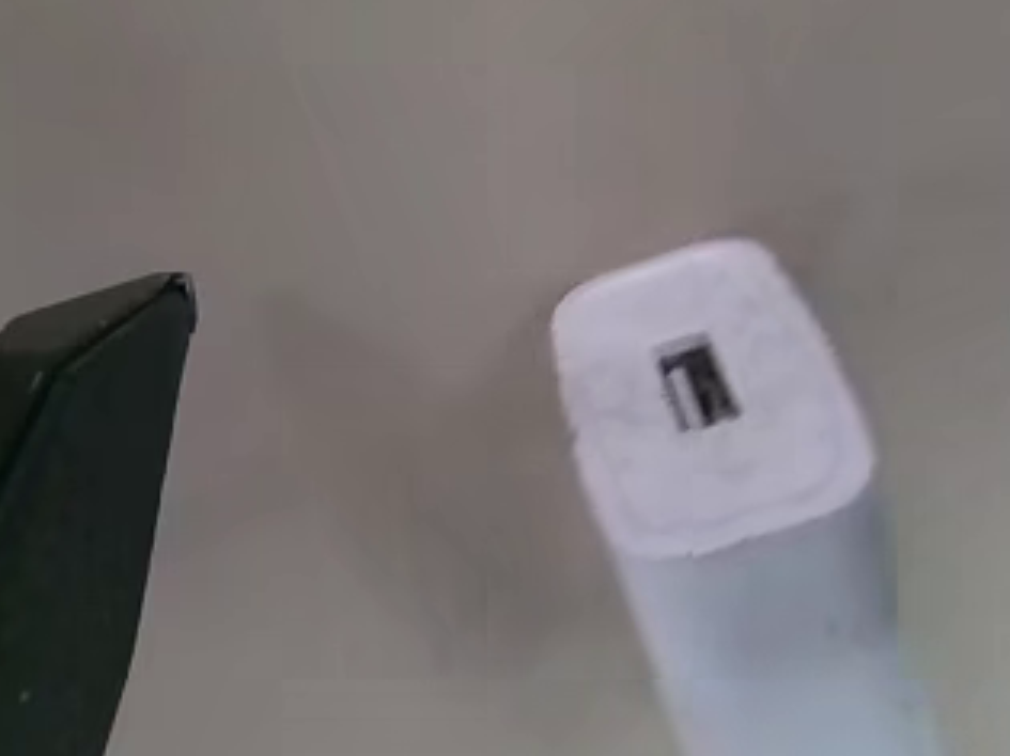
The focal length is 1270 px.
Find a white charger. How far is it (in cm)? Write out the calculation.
Pixel: (729, 542)
Edge pixels: (629, 610), (885, 517)
Size in the image = sqrt((885 - 629)**2 + (610 - 517)**2) = 272 px
True size ~ 2.1 cm
Distance from the camera = focal length * true size / size in the image = 1270 * 2.1 / 272 = 9.8 cm
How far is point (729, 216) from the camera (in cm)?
11.8
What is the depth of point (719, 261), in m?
0.116
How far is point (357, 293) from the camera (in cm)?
11.8
